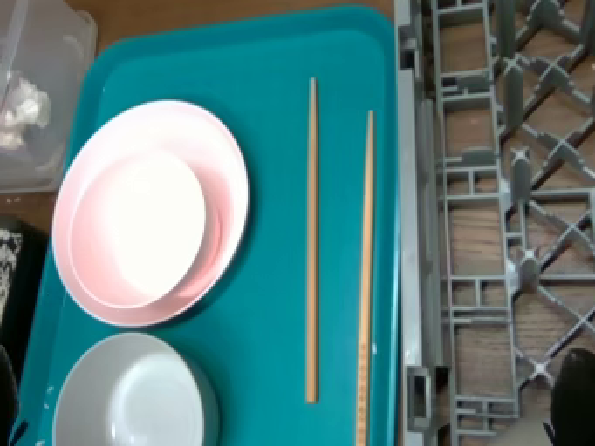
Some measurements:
TCP vertical move in camera frame for the white bowl near (136, 424) - Down
jaw tips to the dish rack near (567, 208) forward along the gripper's axis - 24.0 centimeters
the chopstick near (369, 154) distance to camera - 41.5 centimeters
gripper advance to level with the white bowl near (136, 424) - 23.2 centimeters
the teal tray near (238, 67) distance from fingertips - 41.6 centimeters
side offset from the jaws to the chopstick near (369, 154) - 6.2 centimeters right
the dish rack lateral displacement from the fingertips - 17.7 centimeters right
required lateral move for the white bowl near (136, 424) - Left
